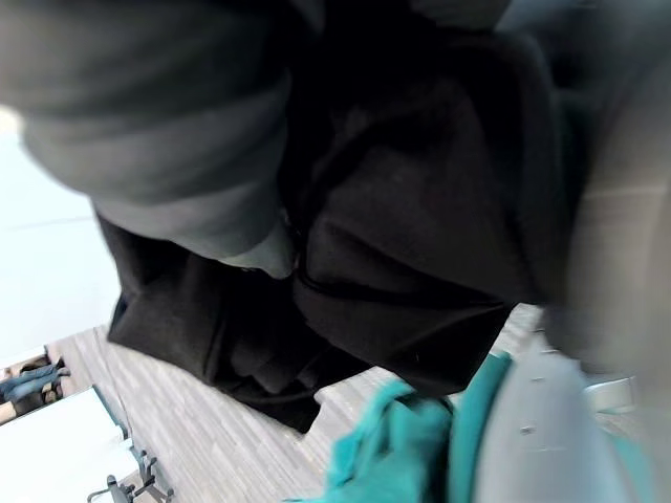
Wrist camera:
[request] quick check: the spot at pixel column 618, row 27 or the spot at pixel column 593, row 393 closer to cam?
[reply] spot at pixel column 618, row 27
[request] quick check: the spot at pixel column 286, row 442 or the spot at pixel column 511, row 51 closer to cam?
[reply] spot at pixel column 511, row 51
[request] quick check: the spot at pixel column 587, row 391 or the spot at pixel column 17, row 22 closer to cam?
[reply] spot at pixel column 17, row 22
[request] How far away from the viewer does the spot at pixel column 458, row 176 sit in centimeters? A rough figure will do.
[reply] 7
